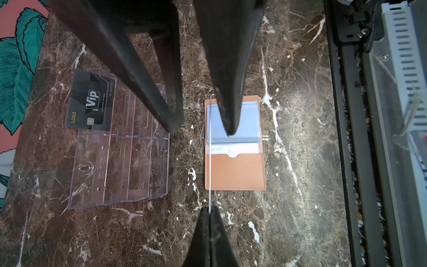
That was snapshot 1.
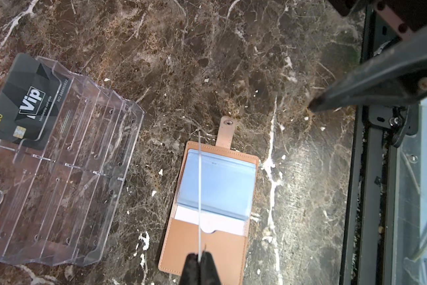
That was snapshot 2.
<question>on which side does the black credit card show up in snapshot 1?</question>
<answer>Left.</answer>
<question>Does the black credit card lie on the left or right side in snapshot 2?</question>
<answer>Left.</answer>
